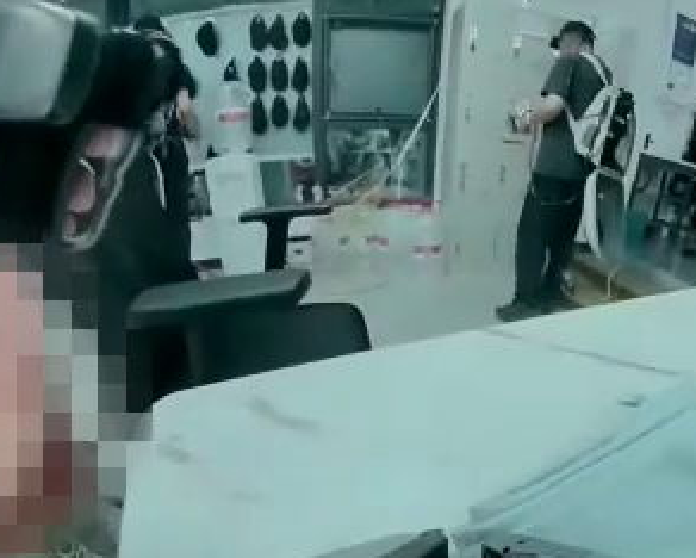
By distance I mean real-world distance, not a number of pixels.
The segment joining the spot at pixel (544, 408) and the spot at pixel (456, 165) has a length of 2.41 metres.
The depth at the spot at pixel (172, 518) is 0.14 metres.
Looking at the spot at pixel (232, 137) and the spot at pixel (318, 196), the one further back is the spot at pixel (318, 196).
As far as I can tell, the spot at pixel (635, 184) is 2.44 metres from the camera.
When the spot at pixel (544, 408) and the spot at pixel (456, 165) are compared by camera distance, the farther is the spot at pixel (456, 165).
